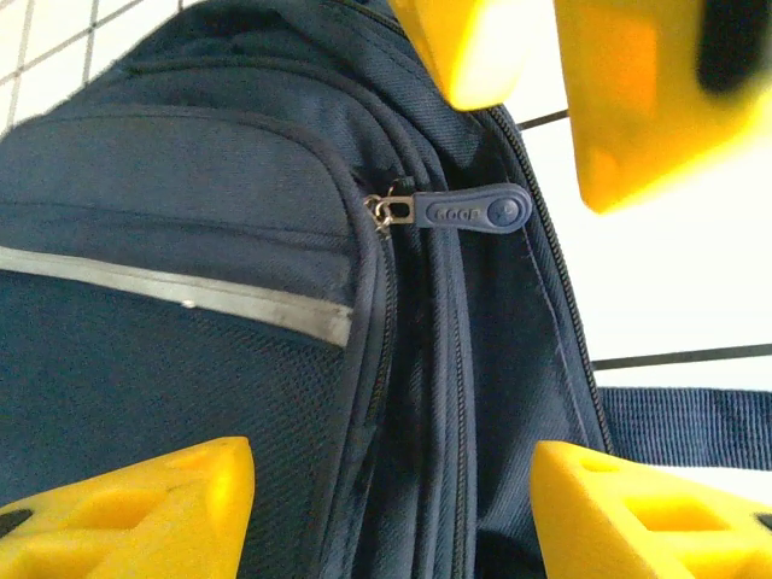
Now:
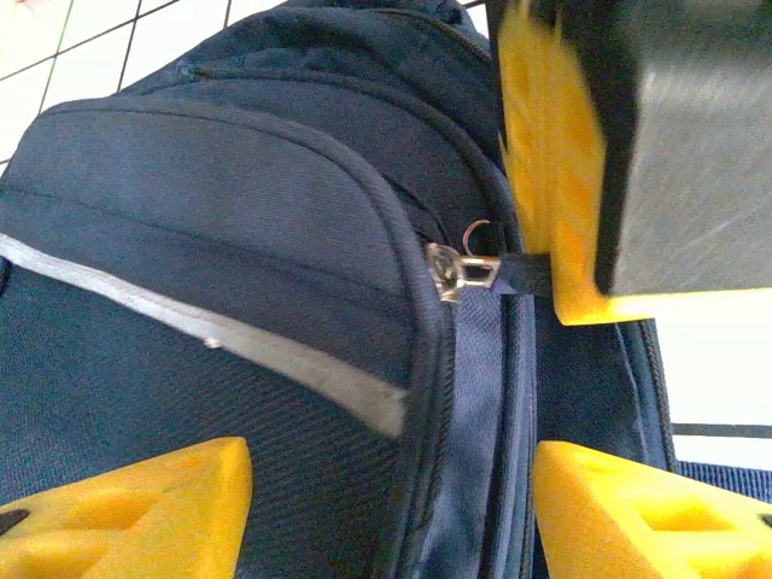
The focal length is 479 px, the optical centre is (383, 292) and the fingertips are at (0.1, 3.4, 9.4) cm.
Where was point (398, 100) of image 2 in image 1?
[320, 75]
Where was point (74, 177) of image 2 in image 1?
[47, 186]
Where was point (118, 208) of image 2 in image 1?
[98, 202]
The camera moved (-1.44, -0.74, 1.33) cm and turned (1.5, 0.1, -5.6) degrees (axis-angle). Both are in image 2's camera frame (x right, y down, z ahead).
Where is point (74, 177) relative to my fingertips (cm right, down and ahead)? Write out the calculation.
Match in image 1: (47, 186)
Lens distortion: small
Corrected for the turn = (47, 186) rotated by (-1.5, -0.1, 5.6) degrees = (59, 167)
Parallax in x = 59 - 74 = -15 px
Pixels from centre = 59 - 383 = -324 px
Depth = (focal length · move right - pixels from centre · move ahead) / parallax = (479 · (-1.44) - (-324) · 1.33) / (-15) = (-689.76 - (-430.92)) / (-15) = -258.84 / (-15) = 17.3 cm
Right of the camera = (x - centre x) · depth / focal length = (74 - 383) · 17.3 / 479 = -11.2 cm
Down from the camera = (y - centre y) · depth / focal length = (177 - 292) · 17.3 / 479 = -4.2 cm
From the fingertips = (right, down, depth) - fingertips = (-11.2, -4.2, 17.3) - (0.1, 3.4, 9.4) = (-11.3, -7.6, 7.9) cm
Would the fingertips close on that exact spot? no
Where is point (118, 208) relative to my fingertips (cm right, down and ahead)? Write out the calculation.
Match in image 1: (98, 202)
Lens distortion: too large to triangulate
Depth by eye ≈ 15.2 cm
Right of the camera = (x - centre x) · depth / focal length = (118 - 383) · 15.2 / 479 = -8.4 cm
Down from the camera = (y - centre y) · depth / focal length = (208 - 292) · 15.2 / 479 = -2.7 cm
From the fingertips = (right, down, depth) - fingertips = (-8.4, -2.7, 15.2) - (0.1, 3.4, 9.4) = (-8.5, -6.1, 5.8) cm
Would the fingertips close on that exact spot? no
